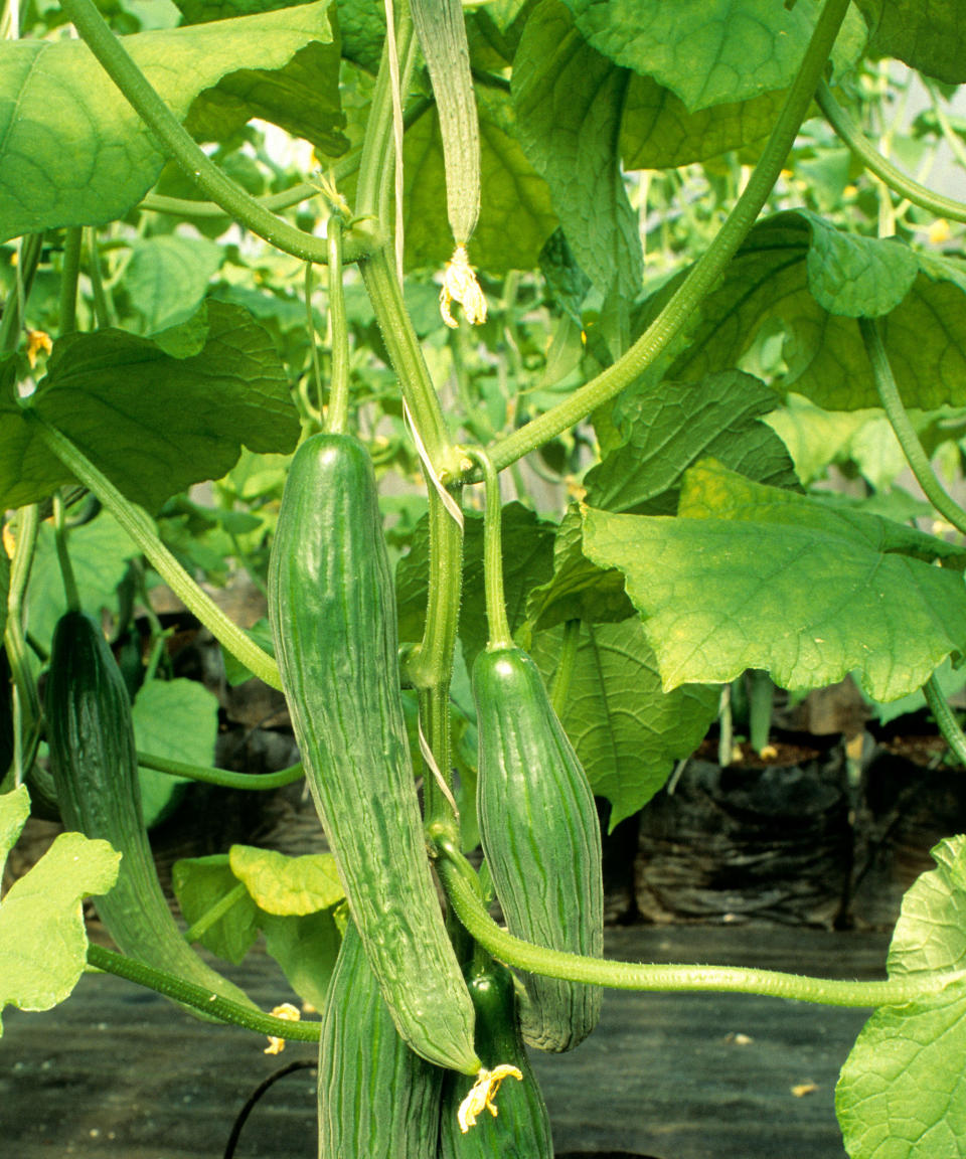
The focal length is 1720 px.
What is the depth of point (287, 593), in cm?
52.0
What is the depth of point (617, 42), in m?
0.623
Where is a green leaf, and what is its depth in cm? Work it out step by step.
Location: (686, 441)
Edges: (585, 478), (777, 401)
Apparent span = √((777 - 585)² + (478 - 401)²) = 207 px
Actual span ≈ 8.8 cm
Depth = focal length · actual span / apparent span = 1720 · 8.8 / 207 = 73.1 cm
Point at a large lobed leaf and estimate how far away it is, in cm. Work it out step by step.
Location: (624, 711)
Edges: (585, 626), (659, 788)
Apparent span = √((659 - 585)² + (788 - 626)²) = 178 px
Actual span ≈ 8.3 cm
Depth = focal length · actual span / apparent span = 1720 · 8.3 / 178 = 80.2 cm
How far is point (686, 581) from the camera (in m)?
0.600
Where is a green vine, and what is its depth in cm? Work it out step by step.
Location: (157, 553)
Edges: (27, 406), (280, 690)
Apparent span = √((280 - 27)² + (690 - 406)²) = 380 px
Actual span ≈ 14.1 cm
Depth = focal length · actual span / apparent span = 1720 · 14.1 / 380 = 63.8 cm
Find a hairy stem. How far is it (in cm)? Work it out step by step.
Location: (673, 973)
Edges: (459, 917), (960, 982)
Apparent span = √((960 - 459)² + (982 - 917)²) = 505 px
Actual span ≈ 15.9 cm
Depth = focal length · actual span / apparent span = 1720 · 15.9 / 505 = 54.2 cm
